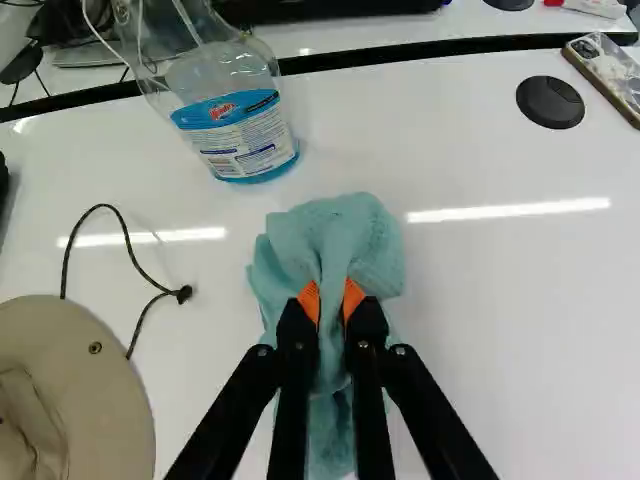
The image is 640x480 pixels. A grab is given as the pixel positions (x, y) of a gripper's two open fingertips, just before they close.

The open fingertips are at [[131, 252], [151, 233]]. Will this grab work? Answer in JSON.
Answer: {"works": true}

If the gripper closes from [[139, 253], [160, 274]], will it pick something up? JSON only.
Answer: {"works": false, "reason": "too_narrow"}

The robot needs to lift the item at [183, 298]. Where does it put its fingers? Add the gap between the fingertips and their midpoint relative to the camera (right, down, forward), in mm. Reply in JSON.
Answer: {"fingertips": [[128, 273], [165, 244]], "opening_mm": 51, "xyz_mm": [-208, 11, 272]}

